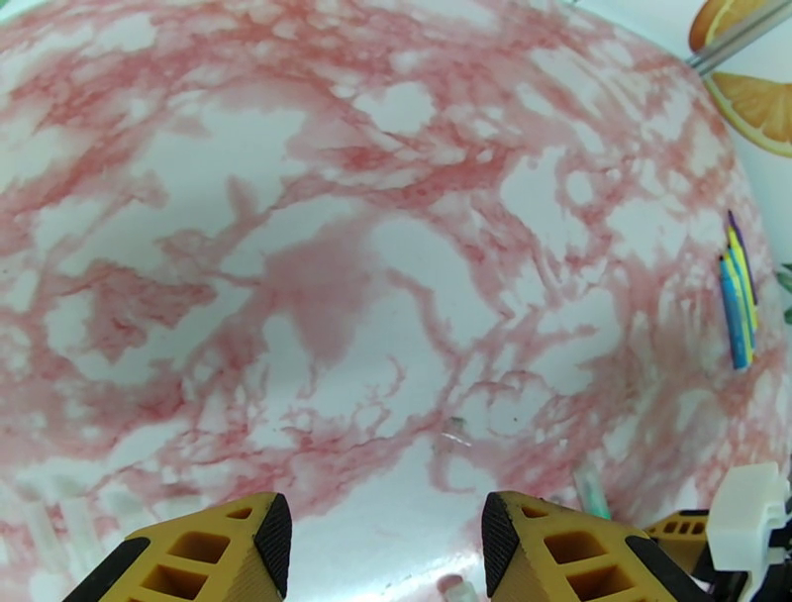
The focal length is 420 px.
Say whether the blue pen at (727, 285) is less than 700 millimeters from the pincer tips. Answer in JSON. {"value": true}
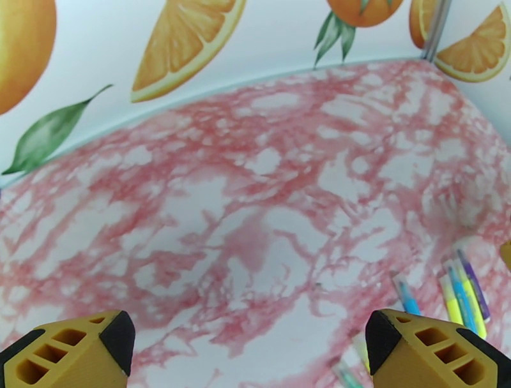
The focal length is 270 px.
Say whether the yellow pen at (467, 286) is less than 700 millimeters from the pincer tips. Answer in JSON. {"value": true}
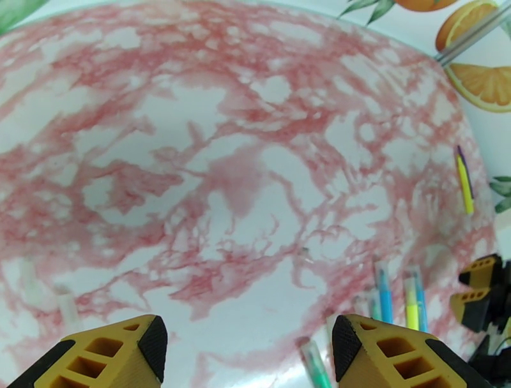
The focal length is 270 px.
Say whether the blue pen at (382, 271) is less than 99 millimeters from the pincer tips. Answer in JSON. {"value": false}
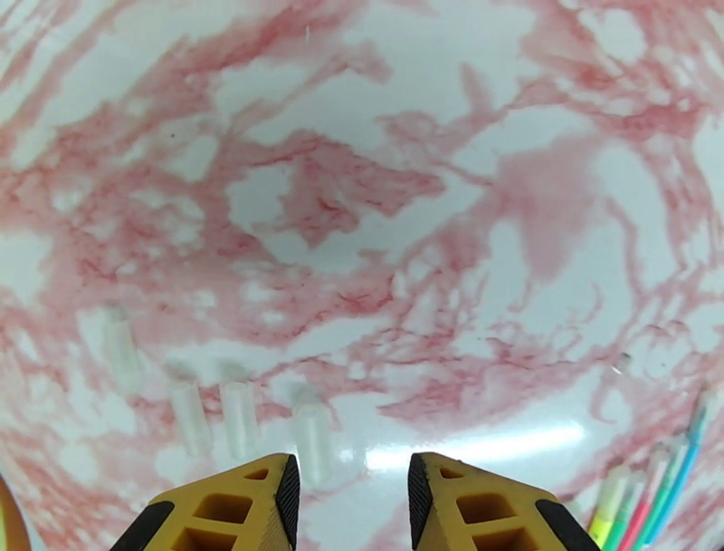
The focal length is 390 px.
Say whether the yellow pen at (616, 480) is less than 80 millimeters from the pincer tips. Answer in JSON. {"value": false}
